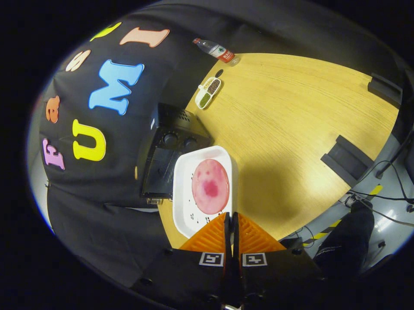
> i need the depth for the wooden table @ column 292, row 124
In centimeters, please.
20.6
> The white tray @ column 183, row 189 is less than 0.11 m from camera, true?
No
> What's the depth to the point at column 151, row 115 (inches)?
27.7
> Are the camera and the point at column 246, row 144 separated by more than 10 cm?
Yes
